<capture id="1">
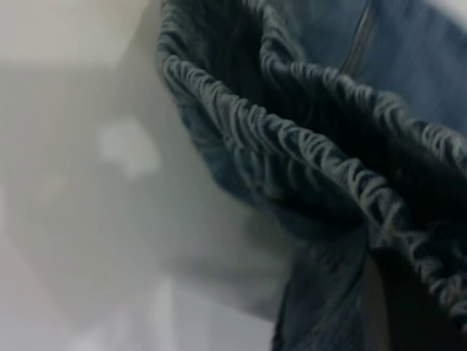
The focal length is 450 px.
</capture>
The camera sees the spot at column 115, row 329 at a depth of 21.6 centimetres.
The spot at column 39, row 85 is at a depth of 20.1 centimetres.
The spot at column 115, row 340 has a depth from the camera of 21.6 centimetres.
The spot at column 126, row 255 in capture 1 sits 21.8 centimetres from the camera.
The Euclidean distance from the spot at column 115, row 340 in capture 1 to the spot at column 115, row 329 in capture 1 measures 0.6 centimetres.
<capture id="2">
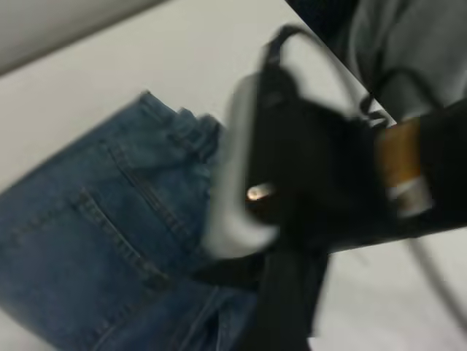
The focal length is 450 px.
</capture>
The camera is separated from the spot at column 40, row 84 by 40.5 centimetres.
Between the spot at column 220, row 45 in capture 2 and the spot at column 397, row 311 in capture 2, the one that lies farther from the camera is the spot at column 220, row 45 in capture 2.
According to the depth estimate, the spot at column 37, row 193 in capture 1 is 20.1 centimetres from the camera.
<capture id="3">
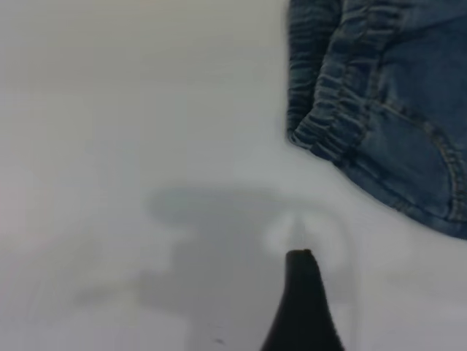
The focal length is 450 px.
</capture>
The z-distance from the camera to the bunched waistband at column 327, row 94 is 31.1 centimetres.
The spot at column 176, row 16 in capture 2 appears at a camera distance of 50.8 centimetres.
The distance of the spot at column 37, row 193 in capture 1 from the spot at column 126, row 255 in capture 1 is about 5.0 centimetres.
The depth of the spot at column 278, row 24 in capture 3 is 35.3 centimetres.
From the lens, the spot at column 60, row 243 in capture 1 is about 20.5 centimetres away.
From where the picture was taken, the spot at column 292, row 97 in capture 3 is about 33.2 centimetres away.
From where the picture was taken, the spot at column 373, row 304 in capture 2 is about 43.1 centimetres away.
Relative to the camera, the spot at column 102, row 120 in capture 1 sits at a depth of 21.2 centimetres.
